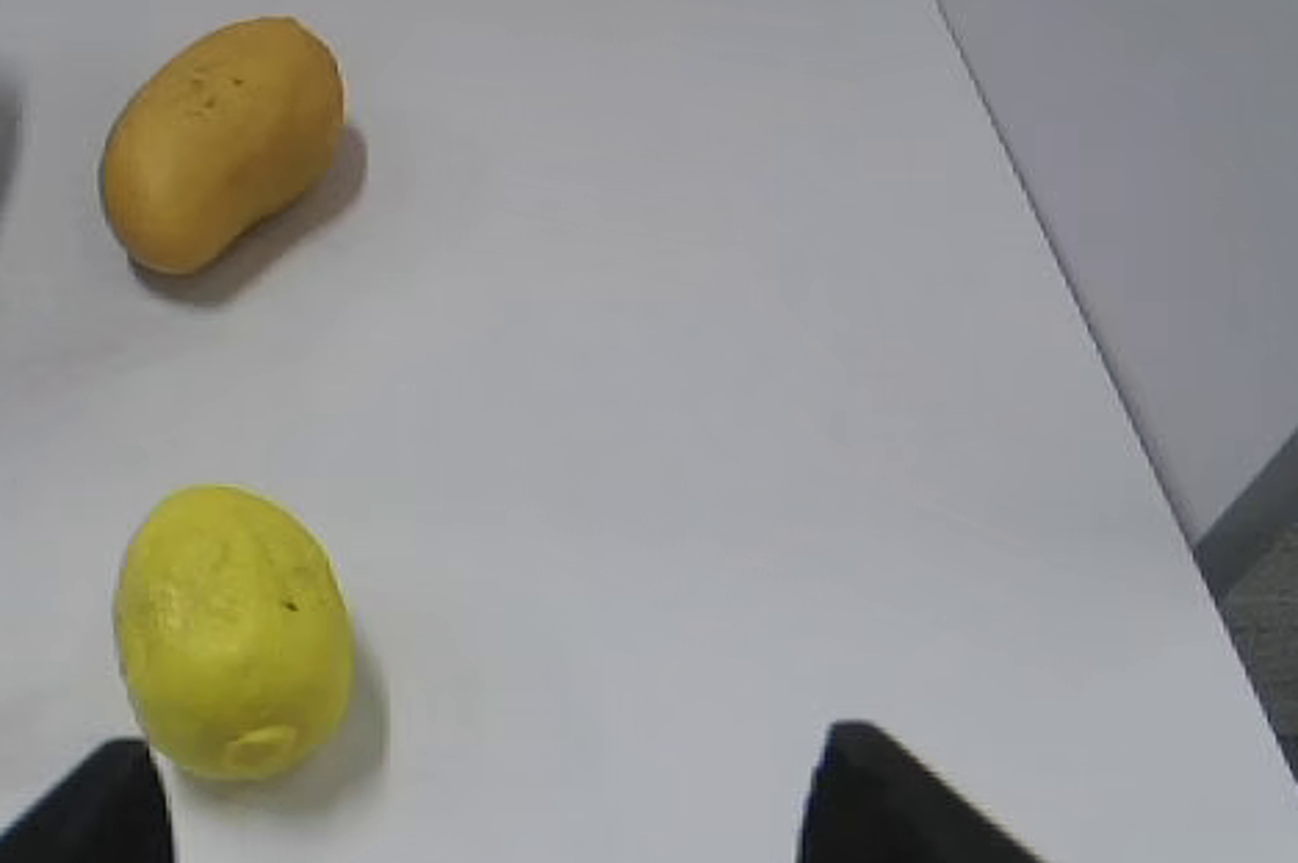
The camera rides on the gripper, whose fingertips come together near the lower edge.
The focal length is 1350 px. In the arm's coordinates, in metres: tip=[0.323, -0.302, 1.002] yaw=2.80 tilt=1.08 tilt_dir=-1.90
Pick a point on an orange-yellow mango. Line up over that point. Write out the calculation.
Orange-yellow mango: at (222, 145)
Spot straight below the gripper: below the image
Gap right in the image ~ -0.090 m
Gap up in the image ~ 0.343 m
Image right, in the arm's axes = (cos(yaw), sin(yaw)) = (cos(2.80), sin(2.80)) = (-0.942, 0.335)
Image up, in the arm's axes = (-sin(yaw), cos(yaw)) = (-0.335, -0.942)
Move = gap right * image right + gap up * image up = -0.090 * (-0.942, 0.335) + 0.343 * (-0.335, -0.942) = (-0.030, -0.353) m
Target = tip + move = (0.323, -0.302) + (-0.030, -0.353) = (0.293, -0.655) m
Length of the move = sqrt((-0.030)**2 + (-0.353)**2) = 0.354 m
Already lined up (within 0.02 m)? 0.354 >= 0.02, so no
